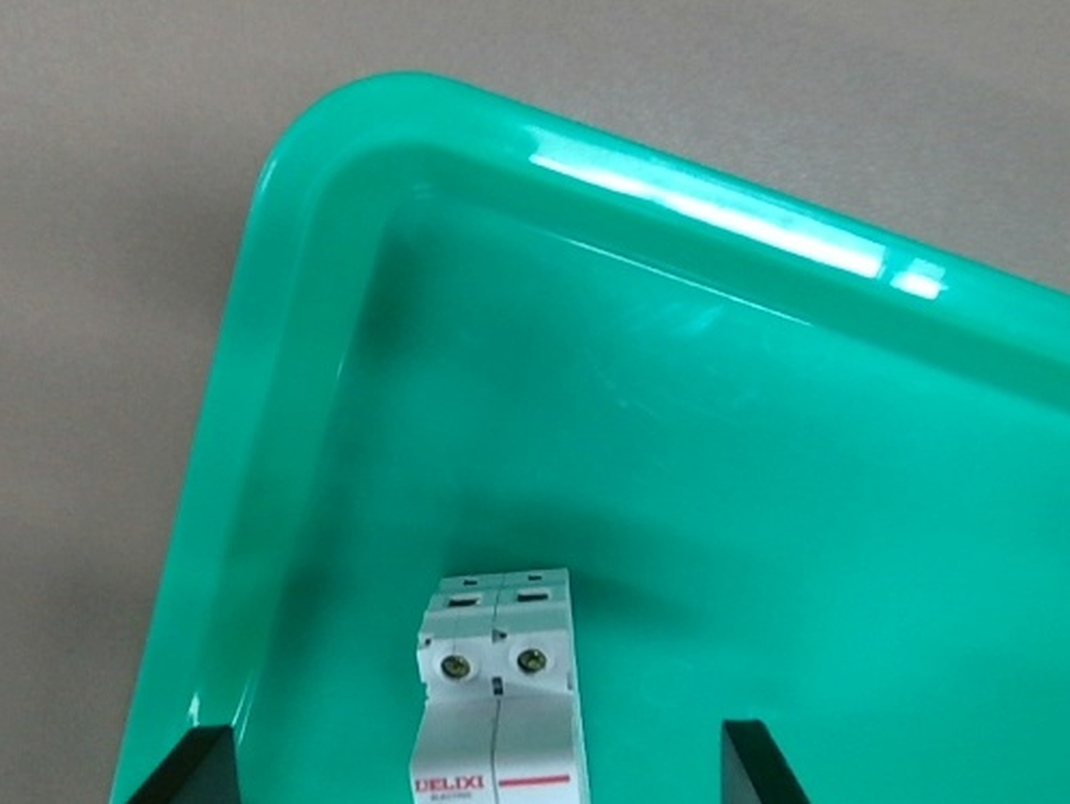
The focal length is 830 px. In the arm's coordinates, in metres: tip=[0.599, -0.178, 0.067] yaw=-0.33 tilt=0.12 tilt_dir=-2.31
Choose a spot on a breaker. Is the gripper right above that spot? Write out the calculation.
Breaker: at (497, 770)
Spot straight below the gripper: (490, 670)
Offset right in the picture ≈ 0.004 m
Offset up in the picture ≈ -0.010 m
Picture right, in the arm's axes = (cos(yaw), sin(yaw)) = (cos(-0.33), sin(-0.33)) = (0.946, -0.324)
Picture up, in the arm's axes = (-sin(yaw), cos(yaw)) = (0.324, 0.946)
Move = offset right × picture right + offset up × picture up = 0.004 × (0.946, -0.324) + (-0.010) × (0.324, 0.946) = (0.001, -0.011) m
Goal = tip + move = (0.599, -0.178) + (0.001, -0.011) = (0.600, -0.189) m
Length of the move = √(0.001² + (-0.011)²) = 0.011 m
Lined up (within 0.02 m)? 0.011 < 0.02, so yes
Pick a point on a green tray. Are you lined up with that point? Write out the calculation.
Green tray: at (869, 495)
Spot straight below the gripper: (490, 670)
Offset right in the picture ≈ 0.099 m
Offset up in the picture ≈ 0.029 m
Picture right, in the arm's axes = (cos(yaw), sin(yaw)) = (cos(-0.33), sin(-0.33)) = (0.946, -0.324)
Picture up, in the arm's axes = (-sin(yaw), cos(yaw)) = (0.324, 0.946)
Move = offset right × picture right + offset up × picture up = 0.099 × (0.946, -0.324) + 0.029 × (0.324, 0.946) = (0.103, -0.005) m
Goal = tip + move = (0.599, -0.178) + (0.103, -0.005) = (0.702, -0.183) m
Length of the move = √(0.103² + (-0.005)²) = 0.103 m
Lined up (within 0.02 m)? 0.103 ≥ 0.02, so no
